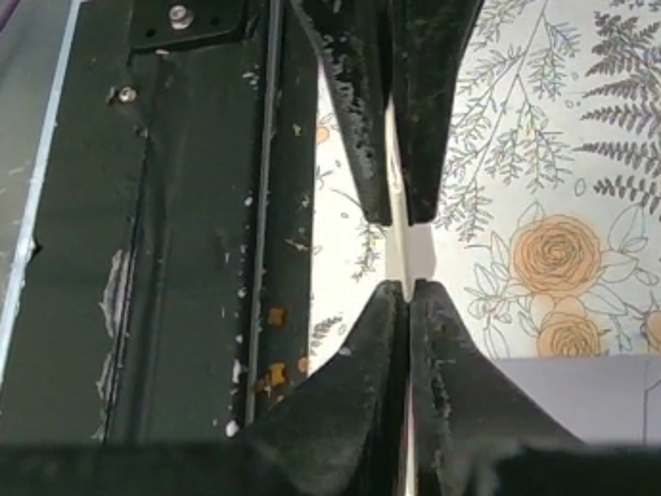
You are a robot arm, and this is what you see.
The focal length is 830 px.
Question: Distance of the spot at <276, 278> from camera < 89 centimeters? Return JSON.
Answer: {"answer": true}

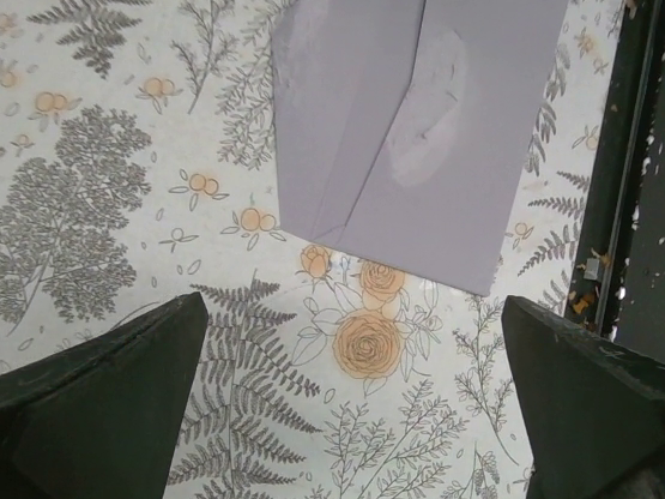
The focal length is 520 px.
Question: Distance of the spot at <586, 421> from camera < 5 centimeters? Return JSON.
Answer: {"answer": false}

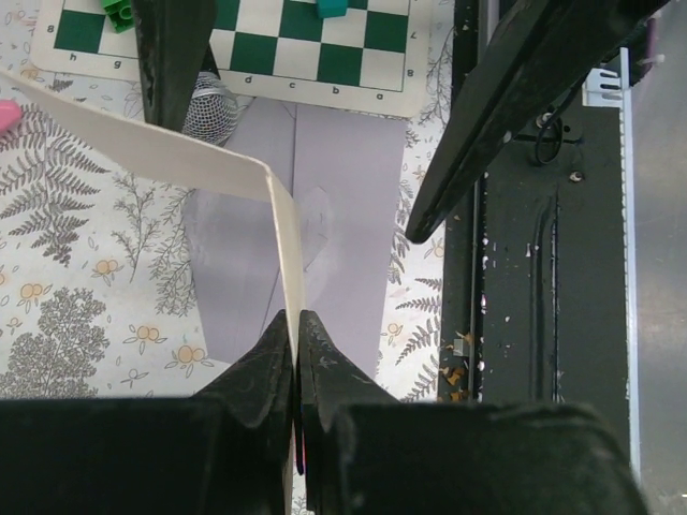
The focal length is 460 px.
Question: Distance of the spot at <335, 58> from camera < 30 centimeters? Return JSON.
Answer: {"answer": false}

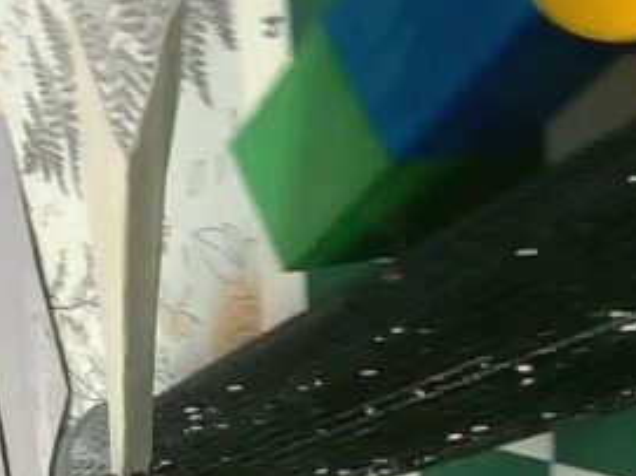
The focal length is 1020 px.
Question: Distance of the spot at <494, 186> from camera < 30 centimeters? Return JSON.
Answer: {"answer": true}

